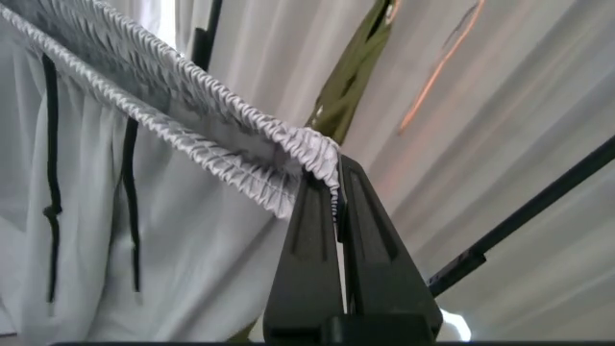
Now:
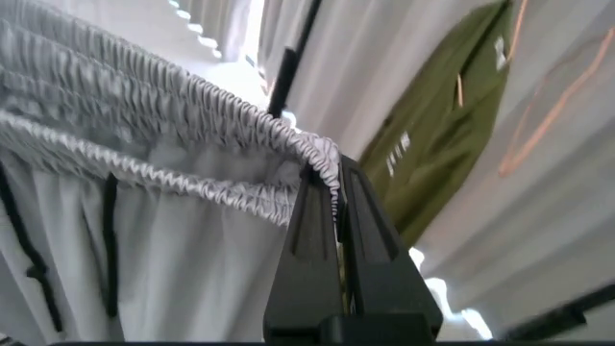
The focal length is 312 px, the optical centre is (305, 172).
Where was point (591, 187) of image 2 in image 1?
[492, 147]
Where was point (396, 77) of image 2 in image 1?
[319, 56]
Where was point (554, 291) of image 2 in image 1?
[471, 241]
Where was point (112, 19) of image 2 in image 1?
out of view
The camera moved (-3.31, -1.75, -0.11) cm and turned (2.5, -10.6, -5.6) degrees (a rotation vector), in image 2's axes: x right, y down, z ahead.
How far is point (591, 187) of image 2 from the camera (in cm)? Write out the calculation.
Same point in image 1: (492, 147)
Lens distortion: small
Without the rotation = (492, 147) rotated by (-2.5, 10.6, 5.6) degrees = (582, 182)
Shift in x = 582 - 591 = -9 px, too small to triangulate
Depth by eye ≈ 86.5 cm
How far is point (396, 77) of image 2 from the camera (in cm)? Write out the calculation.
Same point in image 1: (319, 56)
Lens distortion: small
Without the rotation = (319, 56) rotated by (-2.5, 10.6, 5.6) degrees = (388, 73)
Shift in x = 388 - 396 = -8 px, too small to triangulate
Depth by eye ≈ 124.9 cm
